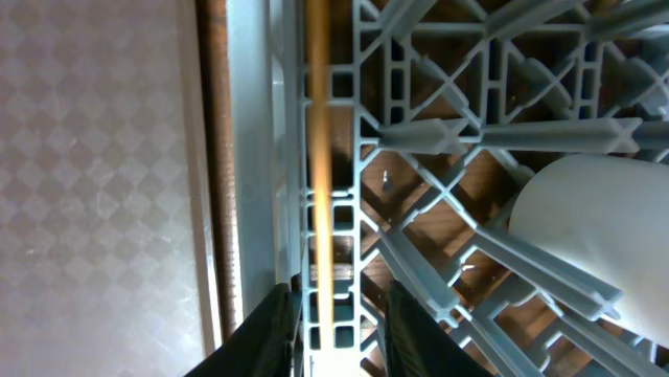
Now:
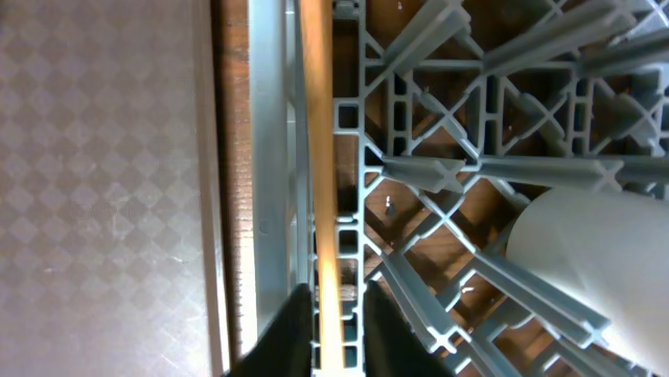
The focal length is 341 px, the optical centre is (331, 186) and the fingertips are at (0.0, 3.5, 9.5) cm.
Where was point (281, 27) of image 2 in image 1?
out of view
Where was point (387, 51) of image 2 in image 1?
[383, 13]
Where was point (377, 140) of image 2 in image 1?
[373, 111]
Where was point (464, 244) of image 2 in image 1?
[465, 219]
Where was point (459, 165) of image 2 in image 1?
[461, 124]
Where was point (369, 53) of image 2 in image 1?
[364, 16]
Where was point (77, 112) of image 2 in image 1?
[54, 83]
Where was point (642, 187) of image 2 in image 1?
[652, 158]
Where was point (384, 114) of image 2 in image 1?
[380, 84]
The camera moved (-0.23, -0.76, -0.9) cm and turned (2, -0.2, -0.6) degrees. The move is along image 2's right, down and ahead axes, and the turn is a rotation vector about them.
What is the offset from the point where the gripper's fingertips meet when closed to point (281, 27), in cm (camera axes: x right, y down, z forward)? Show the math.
Match in image 1: out of view, so can't triangulate
Estimated depth ≈ 9.6 cm
Right of the camera = (x − centre x) × depth ÷ focal length = (281 − 331) × 9.6 ÷ 341 = -1.4 cm
Down from the camera = (y − centre y) × depth ÷ focal length = (27 − 186) × 9.6 ÷ 341 = -4.5 cm
Offset = (right, down, depth) − fingertips = (-1.4, -4.5, 9.6) − (0.0, 3.5, 9.5) = (-1.4, -8.0, 0.1) cm
Would the fingertips close on that exact spot? no
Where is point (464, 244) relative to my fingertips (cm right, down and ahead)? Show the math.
Match in image 1: (465, 219)
Lens distortion: small, but there's too little parallax to triangulate reliably
Estimated depth ≈ 19.3 cm
Right of the camera = (x − centre x) × depth ÷ focal length = (464 − 331) × 19.3 ÷ 341 = 7.5 cm
Down from the camera = (y − centre y) × depth ÷ focal length = (244 − 186) × 19.3 ÷ 341 = 3.3 cm
Offset = (right, down, depth) − fingertips = (7.5, 3.3, 19.3) − (0.0, 3.5, 9.5) = (7.5, -0.2, 9.8) cm
Would the fingertips close on that exact spot? no
